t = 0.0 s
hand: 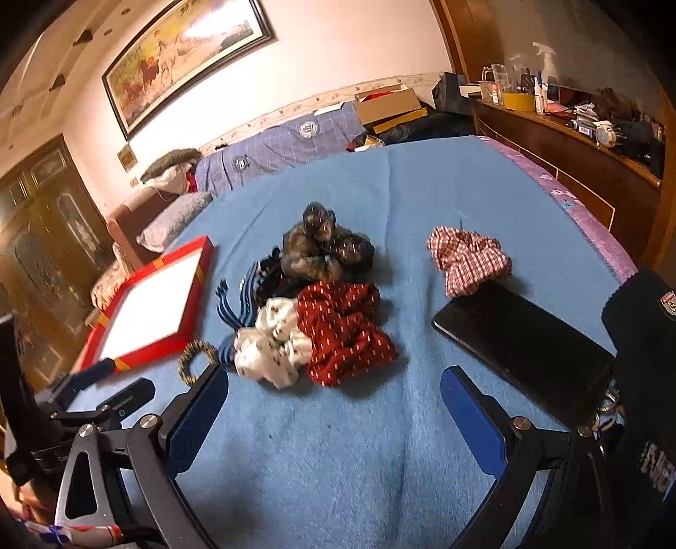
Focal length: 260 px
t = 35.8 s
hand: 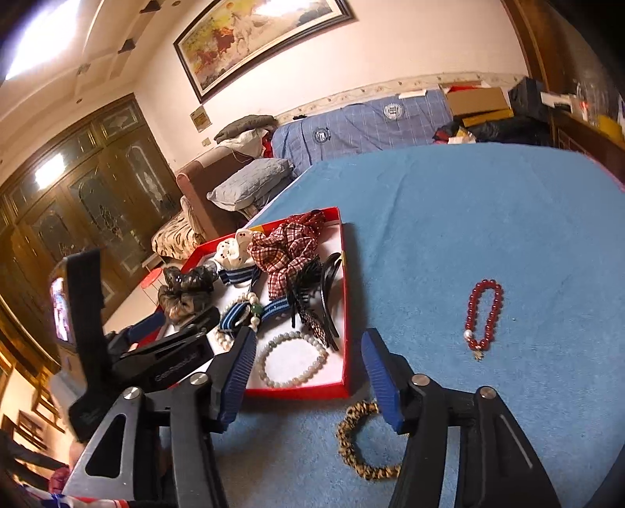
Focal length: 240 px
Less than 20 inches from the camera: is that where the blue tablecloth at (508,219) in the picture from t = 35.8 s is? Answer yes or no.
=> yes
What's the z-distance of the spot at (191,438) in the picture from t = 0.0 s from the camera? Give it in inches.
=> Seen from the camera, the spot at (191,438) in the picture from t = 0.0 s lies at a depth of 2.7 inches.
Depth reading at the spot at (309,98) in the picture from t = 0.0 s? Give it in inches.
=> In camera coordinates, the spot at (309,98) in the picture from t = 0.0 s has a depth of 59.7 inches.
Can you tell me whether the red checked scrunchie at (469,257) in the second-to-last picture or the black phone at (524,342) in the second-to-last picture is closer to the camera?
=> Out of the red checked scrunchie at (469,257) in the second-to-last picture and the black phone at (524,342) in the second-to-last picture, closest to the camera is the black phone.
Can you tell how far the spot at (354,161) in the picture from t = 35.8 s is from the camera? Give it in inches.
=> The spot at (354,161) in the picture from t = 35.8 s is at a depth of 22.5 inches.
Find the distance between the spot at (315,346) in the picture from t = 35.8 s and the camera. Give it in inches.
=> Looking through the camera, the spot at (315,346) in the picture from t = 35.8 s is about 7.9 inches away.
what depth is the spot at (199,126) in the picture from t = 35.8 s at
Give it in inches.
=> From the lens, the spot at (199,126) in the picture from t = 35.8 s is about 94.4 inches away.
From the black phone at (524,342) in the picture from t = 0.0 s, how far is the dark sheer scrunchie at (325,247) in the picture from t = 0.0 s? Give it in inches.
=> The distance from the black phone at (524,342) in the picture from t = 0.0 s to the dark sheer scrunchie at (325,247) in the picture from t = 0.0 s is 8.0 inches.
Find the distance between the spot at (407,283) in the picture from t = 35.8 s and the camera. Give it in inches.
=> The depth at the spot at (407,283) in the picture from t = 35.8 s is 8.8 inches.
